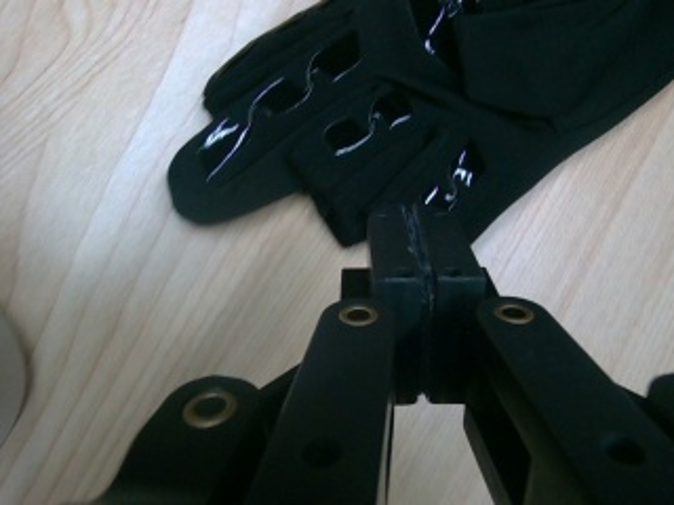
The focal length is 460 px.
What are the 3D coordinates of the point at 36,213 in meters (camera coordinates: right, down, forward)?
(-0.093, -0.012, 0.150)

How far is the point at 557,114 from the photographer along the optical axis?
15.6 centimetres

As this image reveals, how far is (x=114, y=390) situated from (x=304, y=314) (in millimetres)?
61

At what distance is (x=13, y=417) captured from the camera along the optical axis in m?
0.138

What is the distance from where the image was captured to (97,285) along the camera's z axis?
0.486 feet

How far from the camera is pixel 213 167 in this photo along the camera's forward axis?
0.152m

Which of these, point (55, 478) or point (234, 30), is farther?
point (234, 30)

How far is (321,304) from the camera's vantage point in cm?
15.2

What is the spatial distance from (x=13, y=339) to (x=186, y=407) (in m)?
0.107

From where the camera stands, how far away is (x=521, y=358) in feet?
0.210

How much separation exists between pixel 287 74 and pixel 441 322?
0.109 meters

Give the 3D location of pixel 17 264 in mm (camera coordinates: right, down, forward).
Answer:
(-96, 3, 147)

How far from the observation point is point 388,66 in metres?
0.159

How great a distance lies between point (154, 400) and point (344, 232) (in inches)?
3.08

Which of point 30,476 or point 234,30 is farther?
point 234,30

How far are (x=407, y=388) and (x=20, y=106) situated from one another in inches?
5.92

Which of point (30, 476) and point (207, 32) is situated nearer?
point (30, 476)

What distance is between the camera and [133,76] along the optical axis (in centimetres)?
15.8

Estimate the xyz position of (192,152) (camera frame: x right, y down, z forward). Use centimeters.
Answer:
(-4.6, -3.3, 15.3)

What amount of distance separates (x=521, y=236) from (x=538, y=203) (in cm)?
1.5

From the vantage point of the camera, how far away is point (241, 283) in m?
0.151
